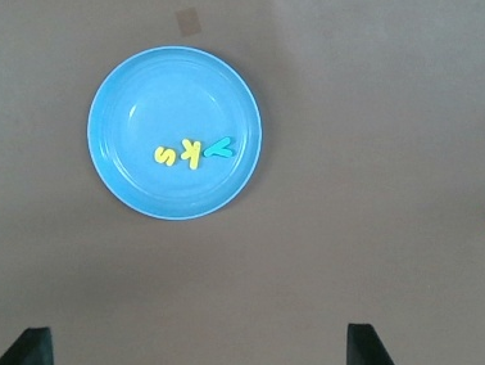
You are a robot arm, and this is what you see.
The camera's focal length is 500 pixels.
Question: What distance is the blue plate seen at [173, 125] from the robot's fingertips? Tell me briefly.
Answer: 435mm away.

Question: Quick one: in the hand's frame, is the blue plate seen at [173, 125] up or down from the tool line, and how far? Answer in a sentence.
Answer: You'd move 50mm up.

